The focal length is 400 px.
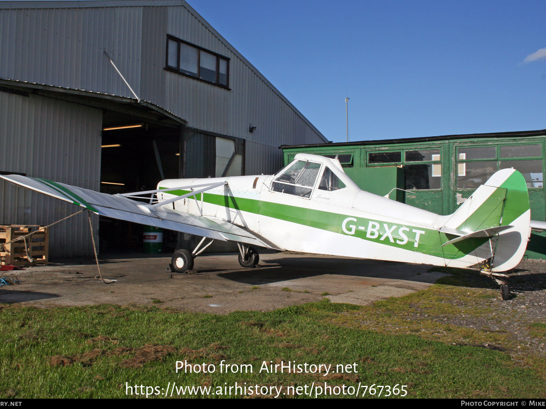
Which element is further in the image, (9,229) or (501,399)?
(9,229)

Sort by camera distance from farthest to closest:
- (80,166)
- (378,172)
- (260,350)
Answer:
(378,172), (80,166), (260,350)

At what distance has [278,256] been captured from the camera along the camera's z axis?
14959 millimetres

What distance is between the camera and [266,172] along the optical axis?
1933cm

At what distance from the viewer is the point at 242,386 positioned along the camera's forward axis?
3.05 metres

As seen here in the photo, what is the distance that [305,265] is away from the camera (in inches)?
479

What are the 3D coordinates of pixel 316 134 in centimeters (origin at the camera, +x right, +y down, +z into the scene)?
(257, -418, 2392)

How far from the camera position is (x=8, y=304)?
522 cm

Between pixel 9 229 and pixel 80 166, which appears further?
pixel 80 166

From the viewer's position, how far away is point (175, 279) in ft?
27.4

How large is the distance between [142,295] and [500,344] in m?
5.01

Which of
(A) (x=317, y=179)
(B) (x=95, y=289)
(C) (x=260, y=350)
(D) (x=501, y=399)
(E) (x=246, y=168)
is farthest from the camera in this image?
(E) (x=246, y=168)

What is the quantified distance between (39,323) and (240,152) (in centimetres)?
1414

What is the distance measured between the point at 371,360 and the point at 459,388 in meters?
0.78

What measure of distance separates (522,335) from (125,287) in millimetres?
6024

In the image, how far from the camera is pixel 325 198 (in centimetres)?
810

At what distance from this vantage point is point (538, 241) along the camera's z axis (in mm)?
13125

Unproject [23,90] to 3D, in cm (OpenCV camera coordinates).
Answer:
(-692, -317, 1102)

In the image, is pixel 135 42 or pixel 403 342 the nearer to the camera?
pixel 403 342

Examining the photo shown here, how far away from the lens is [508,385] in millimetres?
3238

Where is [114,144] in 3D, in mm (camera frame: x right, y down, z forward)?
(-7716, -2921, 19418)

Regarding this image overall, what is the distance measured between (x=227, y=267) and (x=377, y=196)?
4929 mm

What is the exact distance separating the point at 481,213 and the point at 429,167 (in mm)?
8272
